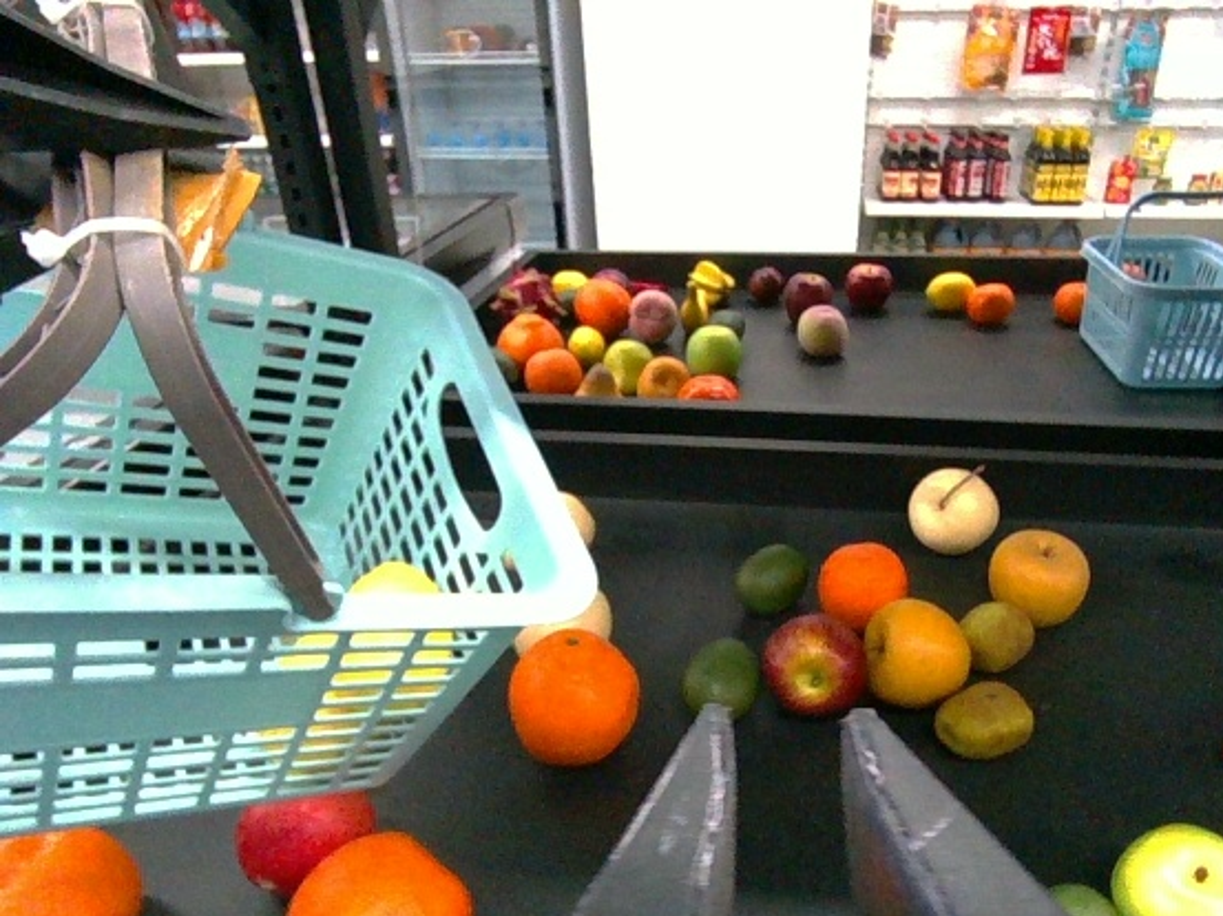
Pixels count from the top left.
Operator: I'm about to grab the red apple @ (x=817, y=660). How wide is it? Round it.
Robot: Around 3 inches.
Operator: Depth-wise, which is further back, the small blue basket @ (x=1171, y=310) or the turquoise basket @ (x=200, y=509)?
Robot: The small blue basket.
